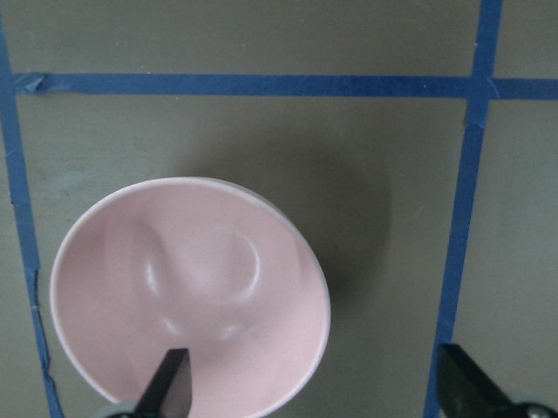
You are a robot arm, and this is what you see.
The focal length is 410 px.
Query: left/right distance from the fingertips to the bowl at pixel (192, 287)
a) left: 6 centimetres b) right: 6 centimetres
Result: a
